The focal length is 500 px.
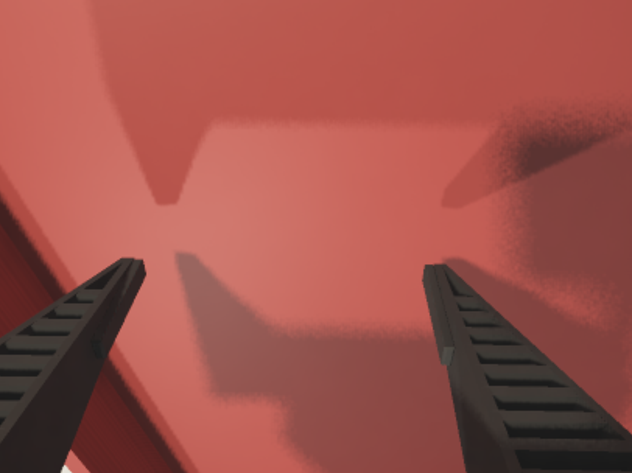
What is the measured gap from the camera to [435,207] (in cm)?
13.1

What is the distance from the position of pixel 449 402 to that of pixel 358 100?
0.112 metres

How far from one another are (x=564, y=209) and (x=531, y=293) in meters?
0.029

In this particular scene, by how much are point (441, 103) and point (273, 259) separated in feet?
0.203

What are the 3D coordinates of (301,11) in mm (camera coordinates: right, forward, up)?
(-3, 104, 48)

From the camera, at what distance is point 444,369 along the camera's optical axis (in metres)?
0.165

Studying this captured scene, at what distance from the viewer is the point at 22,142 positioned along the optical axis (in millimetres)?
123

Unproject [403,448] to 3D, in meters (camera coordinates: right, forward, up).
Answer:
(0.033, 0.189, -0.078)

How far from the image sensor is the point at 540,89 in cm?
11.2

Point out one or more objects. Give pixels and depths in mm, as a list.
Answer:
- tray [357,139]: 120 mm

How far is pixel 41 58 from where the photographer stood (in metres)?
0.111

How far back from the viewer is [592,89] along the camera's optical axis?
0.112 m

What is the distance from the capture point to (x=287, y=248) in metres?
0.139

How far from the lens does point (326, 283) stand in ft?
0.479
